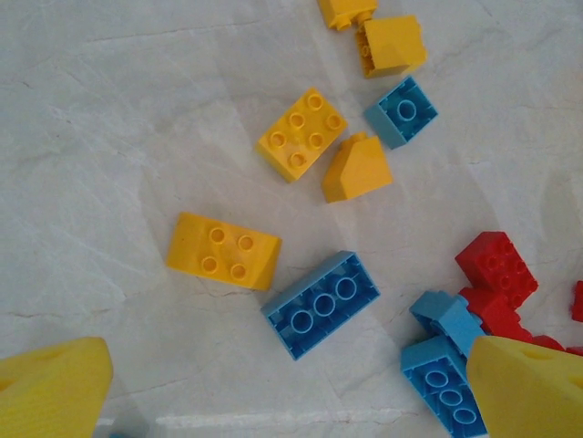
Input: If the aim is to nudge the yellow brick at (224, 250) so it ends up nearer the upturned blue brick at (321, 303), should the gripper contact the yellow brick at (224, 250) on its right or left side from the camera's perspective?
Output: Left.
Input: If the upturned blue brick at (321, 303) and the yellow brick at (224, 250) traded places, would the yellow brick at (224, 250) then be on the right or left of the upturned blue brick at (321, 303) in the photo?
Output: Right.
